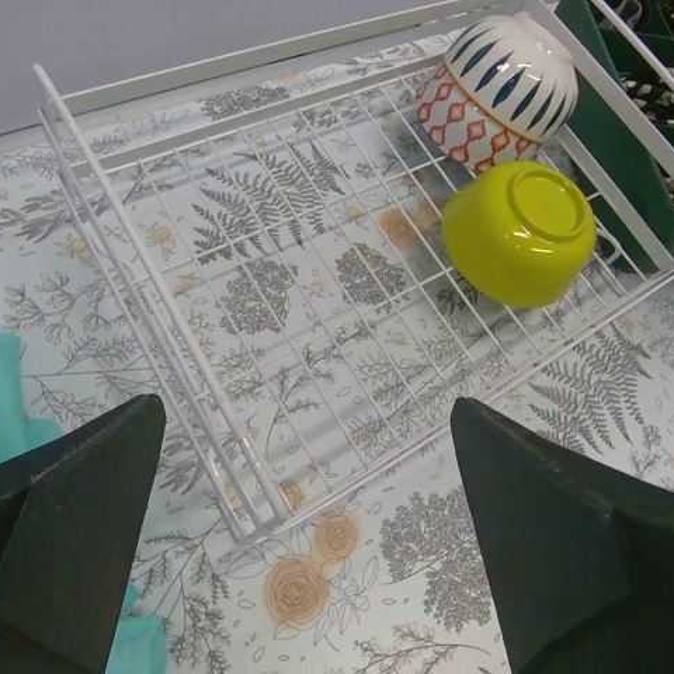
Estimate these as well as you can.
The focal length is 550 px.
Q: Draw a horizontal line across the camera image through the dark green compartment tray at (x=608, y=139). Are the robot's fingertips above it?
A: no
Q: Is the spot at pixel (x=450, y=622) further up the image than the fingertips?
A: no
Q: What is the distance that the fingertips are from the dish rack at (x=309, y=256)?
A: 29.1 centimeters
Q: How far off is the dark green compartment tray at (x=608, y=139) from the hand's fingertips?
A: 43.2 centimeters
